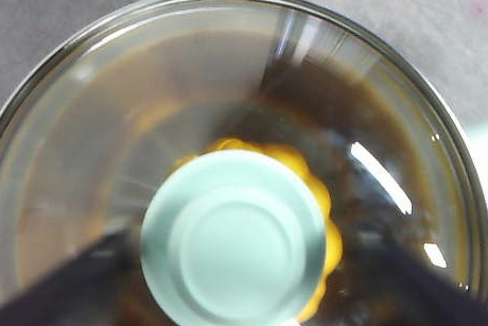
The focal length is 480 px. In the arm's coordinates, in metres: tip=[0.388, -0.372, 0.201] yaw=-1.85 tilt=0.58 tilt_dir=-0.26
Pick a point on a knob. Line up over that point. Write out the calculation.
Knob: pixel (233, 244)
Where the gripper would land: (245, 239)
Error right in the picture ≈ -0.002 m
Error up in the picture ≈ -0.002 m
Picture right, in the arm's axes = (cos(yaw), sin(yaw)) = (cos(-1.85), sin(-1.85)) = (-0.276, -0.961)
Picture up, in the arm's axes = (-sin(yaw), cos(yaw)) = (0.961, -0.276)
Move = error right * picture right + error up * picture up = -0.002 * (-0.276, -0.961) + (-0.002) * (0.961, -0.276) = (-0.001, 0.002) m
Goal = tip + move = (0.388, -0.372) + (-0.001, 0.002) = (0.387, -0.370) m
Length of the move = sqrt((-0.001)^2 + 0.002^2) = 0.002 m
Lined up to begin with (within 0.02 m)? 0.002 < 0.02, so yes
